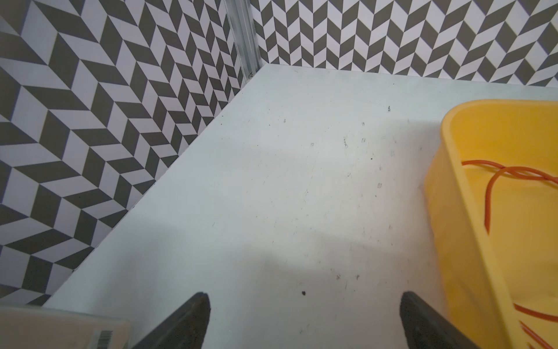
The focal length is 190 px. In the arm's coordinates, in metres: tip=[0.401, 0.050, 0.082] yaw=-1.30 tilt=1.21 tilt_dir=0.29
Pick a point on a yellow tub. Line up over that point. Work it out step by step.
Yellow tub: pixel (510, 122)
Spot straight below the gripper: (305, 338)
Gap right in the image ≈ 0.210 m
Gap up in the image ≈ 0.152 m
Image right, in the arm's axes = (cos(yaw), sin(yaw)) = (cos(-1.30), sin(-1.30)) = (0.267, -0.964)
Image up, in the arm's axes = (-sin(yaw), cos(yaw)) = (0.964, 0.267)
Move = gap right × image right + gap up × image up = 0.210 × (0.267, -0.964) + 0.152 × (0.964, 0.267) = (0.203, -0.162) m
Target = tip + move = (0.401, 0.050) + (0.203, -0.162) = (0.604, -0.112) m
Length of the move = √(0.203² + (-0.162)²) = 0.260 m
Lined up before the move (within 0.02 m)? 0.260 ≥ 0.02, so no
